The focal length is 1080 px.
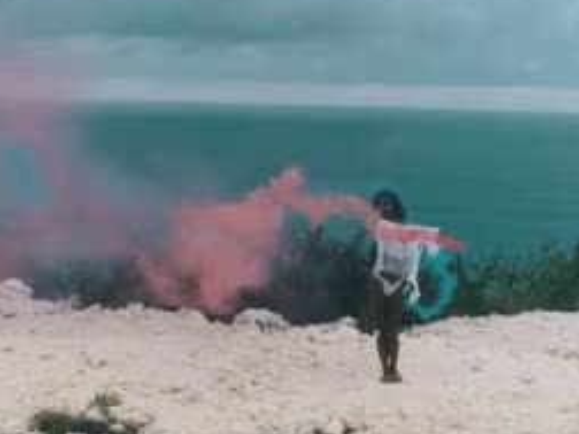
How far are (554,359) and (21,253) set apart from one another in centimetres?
776

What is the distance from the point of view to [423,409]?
9.48 metres

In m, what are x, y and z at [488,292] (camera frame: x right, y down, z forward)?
(2.96, 1.13, 16.01)

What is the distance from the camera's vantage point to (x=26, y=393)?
943 centimetres

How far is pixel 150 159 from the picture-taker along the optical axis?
17.2m

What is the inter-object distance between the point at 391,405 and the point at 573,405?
5.90ft

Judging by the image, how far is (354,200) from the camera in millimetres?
12193

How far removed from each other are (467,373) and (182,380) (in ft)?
9.34

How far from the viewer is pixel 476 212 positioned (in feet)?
213

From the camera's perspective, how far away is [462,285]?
1558cm

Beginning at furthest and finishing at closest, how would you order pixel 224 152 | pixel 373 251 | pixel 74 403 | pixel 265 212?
pixel 224 152 → pixel 265 212 → pixel 373 251 → pixel 74 403

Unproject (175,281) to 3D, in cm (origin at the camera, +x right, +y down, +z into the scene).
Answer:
(-147, 84, 1413)

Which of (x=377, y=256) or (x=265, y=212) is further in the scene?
(x=265, y=212)

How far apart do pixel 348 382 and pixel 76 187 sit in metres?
6.77

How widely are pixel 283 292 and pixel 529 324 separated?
3.27 metres

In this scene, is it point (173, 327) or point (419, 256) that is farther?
point (173, 327)

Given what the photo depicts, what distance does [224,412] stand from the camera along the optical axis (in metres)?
9.34

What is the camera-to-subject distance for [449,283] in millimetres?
11512

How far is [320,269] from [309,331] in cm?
289

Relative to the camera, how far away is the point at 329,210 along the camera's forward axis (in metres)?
12.5

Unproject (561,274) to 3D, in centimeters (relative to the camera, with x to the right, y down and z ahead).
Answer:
(423, 89, 1668)

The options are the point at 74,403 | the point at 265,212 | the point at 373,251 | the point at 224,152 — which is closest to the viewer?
the point at 74,403
